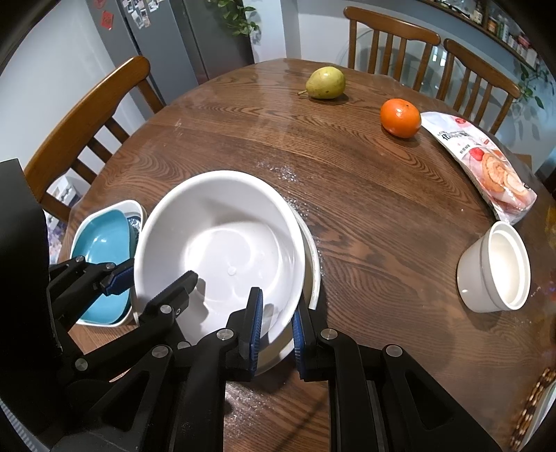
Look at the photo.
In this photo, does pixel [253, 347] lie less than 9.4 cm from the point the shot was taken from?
yep

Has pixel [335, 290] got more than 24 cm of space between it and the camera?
nope

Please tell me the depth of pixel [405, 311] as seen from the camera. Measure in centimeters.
16

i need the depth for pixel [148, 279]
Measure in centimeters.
13

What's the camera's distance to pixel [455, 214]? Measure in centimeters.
19

